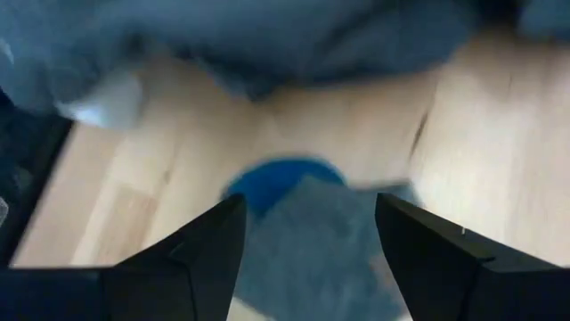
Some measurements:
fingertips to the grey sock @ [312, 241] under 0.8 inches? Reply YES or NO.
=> NO
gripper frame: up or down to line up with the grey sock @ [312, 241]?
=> down
